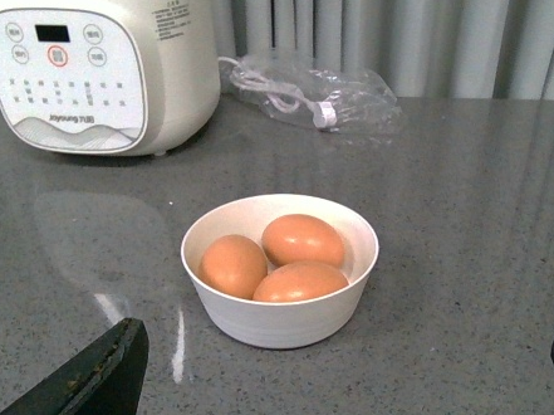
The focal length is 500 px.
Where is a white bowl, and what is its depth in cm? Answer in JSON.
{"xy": [258, 323], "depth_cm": 27.0}
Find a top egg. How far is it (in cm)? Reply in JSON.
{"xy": [297, 238], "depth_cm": 32.2}
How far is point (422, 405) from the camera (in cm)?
25.7
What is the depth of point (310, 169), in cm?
50.6
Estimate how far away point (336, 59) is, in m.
0.702
